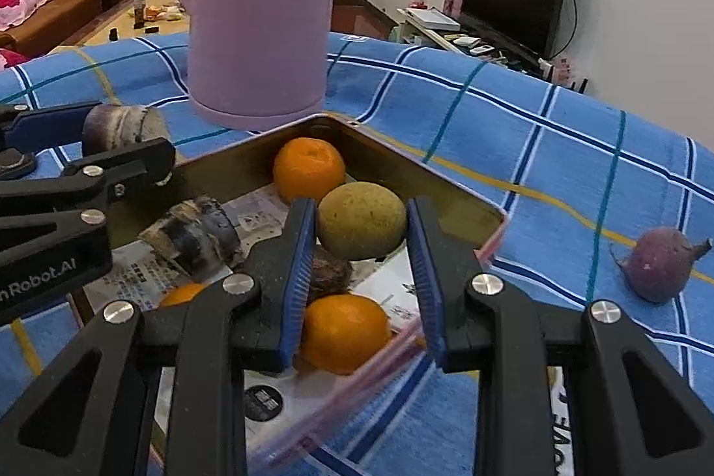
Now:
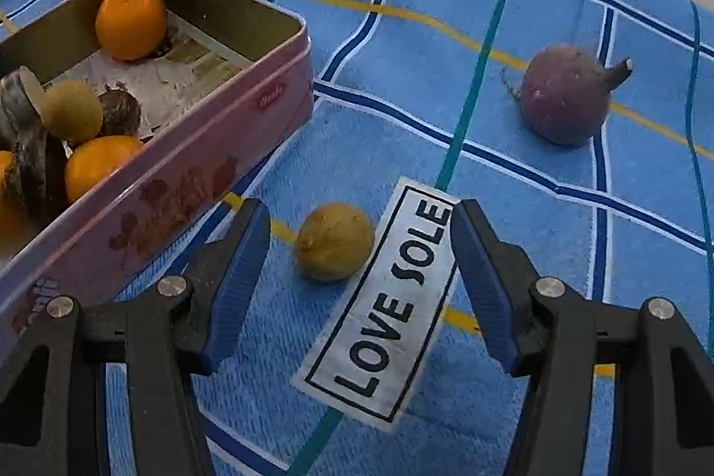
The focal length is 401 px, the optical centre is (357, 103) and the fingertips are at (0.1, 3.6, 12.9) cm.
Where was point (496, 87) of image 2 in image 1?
[607, 259]
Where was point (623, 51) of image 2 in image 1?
[695, 223]
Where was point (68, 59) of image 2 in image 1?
[233, 190]
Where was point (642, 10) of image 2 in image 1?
[710, 188]
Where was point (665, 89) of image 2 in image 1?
out of view
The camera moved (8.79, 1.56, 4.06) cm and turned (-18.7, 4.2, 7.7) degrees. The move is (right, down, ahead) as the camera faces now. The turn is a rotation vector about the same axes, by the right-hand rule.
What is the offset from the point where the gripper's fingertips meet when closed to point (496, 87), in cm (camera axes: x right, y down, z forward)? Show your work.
Match in image 1: (607, 259)
Lens distortion: too large to triangulate
Estimated depth ≈ 21.6 cm
Right of the camera ≈ 7.8 cm
Down from the camera ≈ -0.9 cm
From the fingertips = (right, down, depth) - fingertips = (7.8, -0.9, 21.6) - (0.1, 3.6, 12.9) = (7.7, -4.5, 8.7) cm
Between the fingers? no
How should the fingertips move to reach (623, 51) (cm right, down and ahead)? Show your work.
Match in image 1: (695, 223)
Lens distortion: too large to triangulate
Estimated depth ≈ 22.4 cm
Right of the camera ≈ 17.8 cm
Down from the camera ≈ -3.5 cm
From the fingertips = (right, down, depth) - fingertips = (17.8, -3.5, 22.4) - (0.1, 3.6, 12.9) = (17.7, -7.1, 9.5) cm
Between the fingers? no
